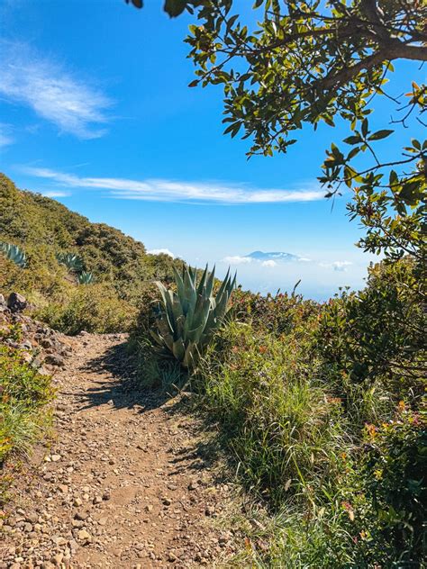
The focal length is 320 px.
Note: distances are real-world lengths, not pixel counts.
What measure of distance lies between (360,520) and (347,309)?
1241 mm

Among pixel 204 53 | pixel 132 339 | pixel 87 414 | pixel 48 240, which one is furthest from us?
pixel 48 240

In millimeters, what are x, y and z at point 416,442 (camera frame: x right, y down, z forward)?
(953, 742, 1508)

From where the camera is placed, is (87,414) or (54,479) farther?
(87,414)

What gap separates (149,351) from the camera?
5.00 meters

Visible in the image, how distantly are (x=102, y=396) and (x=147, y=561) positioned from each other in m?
2.31

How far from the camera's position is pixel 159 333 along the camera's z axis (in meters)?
4.66

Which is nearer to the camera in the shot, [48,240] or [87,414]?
[87,414]

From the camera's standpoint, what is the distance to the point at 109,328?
7.45 m

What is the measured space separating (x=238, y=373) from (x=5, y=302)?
455cm

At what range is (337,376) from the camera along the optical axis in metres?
3.64

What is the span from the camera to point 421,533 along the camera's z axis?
1.46 metres

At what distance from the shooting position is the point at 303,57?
191cm

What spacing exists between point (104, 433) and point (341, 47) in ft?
12.1

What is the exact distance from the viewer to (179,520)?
2.40 metres

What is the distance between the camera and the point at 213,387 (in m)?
3.74

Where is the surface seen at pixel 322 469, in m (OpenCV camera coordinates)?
(0.89, 1.50, 2.60)

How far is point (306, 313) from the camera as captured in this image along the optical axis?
5719 mm

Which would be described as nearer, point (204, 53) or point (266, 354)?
point (204, 53)

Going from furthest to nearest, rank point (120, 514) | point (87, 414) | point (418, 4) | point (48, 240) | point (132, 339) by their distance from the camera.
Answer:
point (48, 240) → point (132, 339) → point (87, 414) → point (120, 514) → point (418, 4)

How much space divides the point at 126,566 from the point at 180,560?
1.11 ft

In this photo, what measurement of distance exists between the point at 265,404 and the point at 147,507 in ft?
4.25

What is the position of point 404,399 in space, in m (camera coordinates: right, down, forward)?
(1.73, 1.04, 2.91)
